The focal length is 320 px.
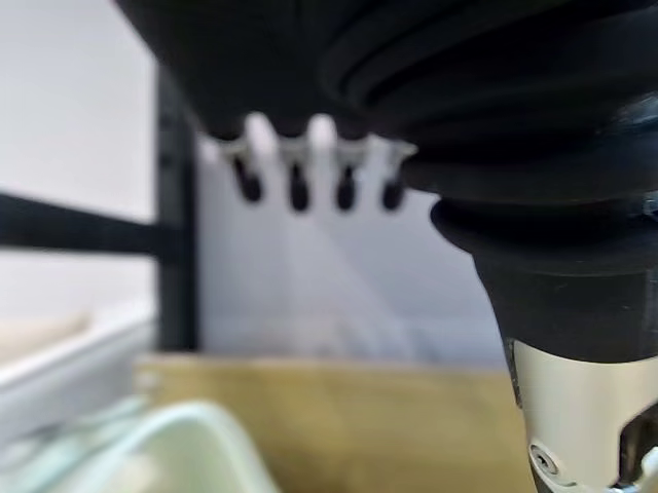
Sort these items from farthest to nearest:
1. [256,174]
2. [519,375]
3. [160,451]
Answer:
[160,451]
[256,174]
[519,375]

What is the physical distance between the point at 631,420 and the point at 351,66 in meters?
0.112

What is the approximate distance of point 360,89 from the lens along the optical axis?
6.9cm

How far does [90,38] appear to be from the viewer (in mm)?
357

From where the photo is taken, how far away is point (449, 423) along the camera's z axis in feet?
0.736

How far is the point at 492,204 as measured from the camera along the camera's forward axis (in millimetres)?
74

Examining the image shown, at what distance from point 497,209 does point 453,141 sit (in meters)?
0.019

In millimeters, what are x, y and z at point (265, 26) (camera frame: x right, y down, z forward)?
(-14, -47, 63)

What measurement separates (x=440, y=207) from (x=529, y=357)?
0.050 m

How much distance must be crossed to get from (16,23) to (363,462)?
0.494 metres

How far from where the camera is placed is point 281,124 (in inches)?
3.70

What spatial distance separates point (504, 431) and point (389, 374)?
8.2cm

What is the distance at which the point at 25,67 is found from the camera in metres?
0.302

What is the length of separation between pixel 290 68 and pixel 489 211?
0.056m

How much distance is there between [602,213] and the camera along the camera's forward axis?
2.47 inches

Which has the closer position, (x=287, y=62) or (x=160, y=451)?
(x=287, y=62)

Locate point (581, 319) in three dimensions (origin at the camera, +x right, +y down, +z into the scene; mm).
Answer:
(58, 13, 77)

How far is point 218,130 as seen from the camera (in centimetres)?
9.9

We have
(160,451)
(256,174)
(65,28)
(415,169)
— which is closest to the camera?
(415,169)

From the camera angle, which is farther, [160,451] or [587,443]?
[160,451]

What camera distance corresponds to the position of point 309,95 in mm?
82

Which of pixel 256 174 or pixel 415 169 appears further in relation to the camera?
pixel 256 174

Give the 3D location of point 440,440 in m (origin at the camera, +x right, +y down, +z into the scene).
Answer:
(0.073, 0.122, 0.225)
